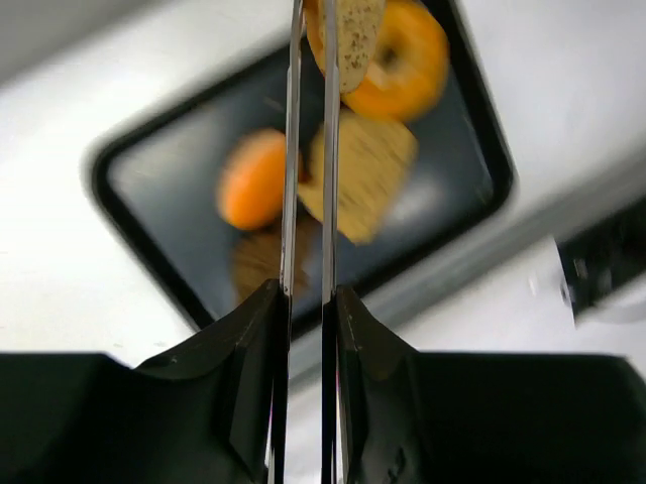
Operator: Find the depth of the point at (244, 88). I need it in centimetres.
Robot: 32.7 centimetres
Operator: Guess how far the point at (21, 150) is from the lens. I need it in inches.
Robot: 12.0 inches
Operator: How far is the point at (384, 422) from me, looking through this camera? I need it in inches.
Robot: 2.0 inches
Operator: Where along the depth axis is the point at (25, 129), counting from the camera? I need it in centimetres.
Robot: 30.0 centimetres
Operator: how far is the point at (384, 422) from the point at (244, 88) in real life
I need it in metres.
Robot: 0.324 metres
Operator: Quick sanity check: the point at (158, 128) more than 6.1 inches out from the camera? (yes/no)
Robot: yes
